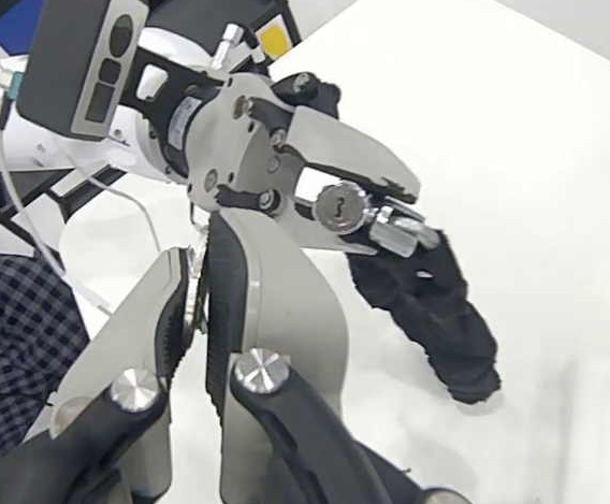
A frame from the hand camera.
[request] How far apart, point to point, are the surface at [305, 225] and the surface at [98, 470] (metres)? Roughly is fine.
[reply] 0.16 m
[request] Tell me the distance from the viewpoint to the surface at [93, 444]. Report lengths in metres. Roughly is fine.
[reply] 0.07 m
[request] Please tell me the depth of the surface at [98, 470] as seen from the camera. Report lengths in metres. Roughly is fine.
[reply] 0.07 m
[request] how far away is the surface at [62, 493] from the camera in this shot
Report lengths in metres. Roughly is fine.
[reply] 0.07 m
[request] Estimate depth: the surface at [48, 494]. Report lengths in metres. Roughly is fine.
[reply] 0.06 m
